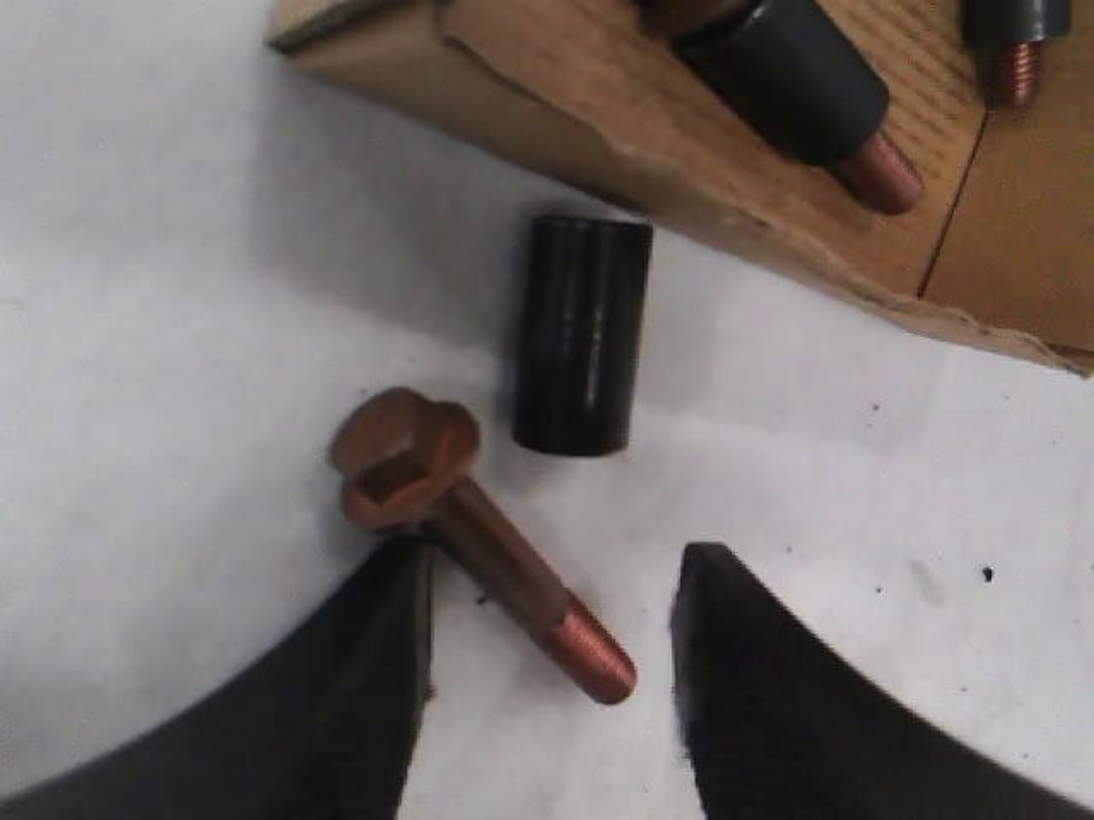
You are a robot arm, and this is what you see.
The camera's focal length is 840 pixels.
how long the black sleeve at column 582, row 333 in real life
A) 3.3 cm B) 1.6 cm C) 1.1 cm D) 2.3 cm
A
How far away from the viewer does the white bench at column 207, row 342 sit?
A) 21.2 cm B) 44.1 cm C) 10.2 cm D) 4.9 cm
C
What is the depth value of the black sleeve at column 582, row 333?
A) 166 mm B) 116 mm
B
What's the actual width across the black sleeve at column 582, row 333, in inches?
0.7 in.
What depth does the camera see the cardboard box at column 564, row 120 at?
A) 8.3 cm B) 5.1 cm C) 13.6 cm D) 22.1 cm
A
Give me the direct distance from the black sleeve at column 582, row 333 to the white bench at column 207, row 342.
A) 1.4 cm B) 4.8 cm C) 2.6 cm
B
